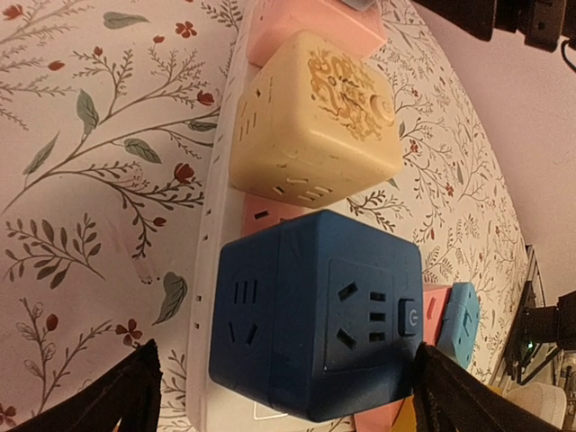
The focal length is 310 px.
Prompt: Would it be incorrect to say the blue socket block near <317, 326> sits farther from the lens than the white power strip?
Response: yes

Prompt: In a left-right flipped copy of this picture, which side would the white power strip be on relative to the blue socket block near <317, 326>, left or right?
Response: right

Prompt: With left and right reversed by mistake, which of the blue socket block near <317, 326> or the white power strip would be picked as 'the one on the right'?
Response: the white power strip

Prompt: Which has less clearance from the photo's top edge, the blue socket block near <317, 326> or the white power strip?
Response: the blue socket block

